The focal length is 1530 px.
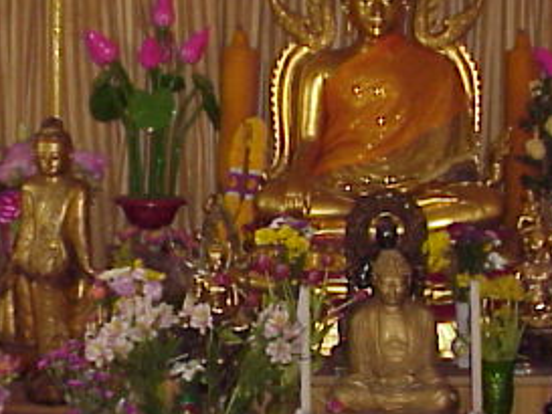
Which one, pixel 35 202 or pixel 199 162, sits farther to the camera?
pixel 199 162

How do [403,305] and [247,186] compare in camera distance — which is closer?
[403,305]

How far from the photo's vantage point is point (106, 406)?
14.5 ft

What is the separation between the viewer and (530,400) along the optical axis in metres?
5.13

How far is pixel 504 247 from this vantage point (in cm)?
609

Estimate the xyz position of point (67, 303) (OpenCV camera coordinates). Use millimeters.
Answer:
(-767, 357, 5663)

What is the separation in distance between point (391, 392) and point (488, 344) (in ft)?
1.11

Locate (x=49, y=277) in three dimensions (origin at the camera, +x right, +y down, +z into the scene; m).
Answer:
(-0.82, 0.26, 5.59)

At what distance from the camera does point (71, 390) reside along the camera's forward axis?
14.5 ft

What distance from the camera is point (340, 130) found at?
6756 mm

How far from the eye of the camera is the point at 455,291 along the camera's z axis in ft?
17.6

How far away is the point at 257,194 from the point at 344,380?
1.69 meters

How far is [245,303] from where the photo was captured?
520 cm

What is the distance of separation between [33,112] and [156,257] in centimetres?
128

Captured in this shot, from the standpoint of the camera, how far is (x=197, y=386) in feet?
14.3

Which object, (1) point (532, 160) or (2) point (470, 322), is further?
(1) point (532, 160)

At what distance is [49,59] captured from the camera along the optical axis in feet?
22.8

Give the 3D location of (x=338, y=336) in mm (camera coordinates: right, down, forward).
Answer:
(224, 462, 5480)

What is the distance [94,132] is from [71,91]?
21cm

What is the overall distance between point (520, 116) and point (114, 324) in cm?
318

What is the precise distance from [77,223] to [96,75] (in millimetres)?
1661
